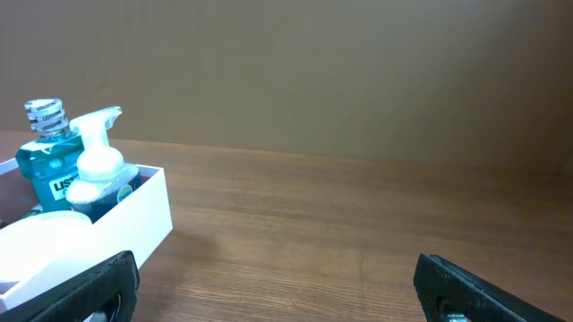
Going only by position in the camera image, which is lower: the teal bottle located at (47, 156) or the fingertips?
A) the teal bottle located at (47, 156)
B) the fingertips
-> B)
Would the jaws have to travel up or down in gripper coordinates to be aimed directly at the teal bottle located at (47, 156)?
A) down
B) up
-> A)
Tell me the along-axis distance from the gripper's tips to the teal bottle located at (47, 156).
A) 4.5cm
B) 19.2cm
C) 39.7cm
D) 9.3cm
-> B)
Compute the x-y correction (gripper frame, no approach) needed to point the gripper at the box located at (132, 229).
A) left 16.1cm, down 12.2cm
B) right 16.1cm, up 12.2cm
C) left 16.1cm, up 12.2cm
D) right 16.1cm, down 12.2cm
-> A)
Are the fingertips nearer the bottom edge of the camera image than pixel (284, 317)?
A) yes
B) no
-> B)
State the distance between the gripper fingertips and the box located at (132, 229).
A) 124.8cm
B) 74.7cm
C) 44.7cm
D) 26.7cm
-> D)
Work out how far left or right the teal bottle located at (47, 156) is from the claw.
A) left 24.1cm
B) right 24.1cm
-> A)
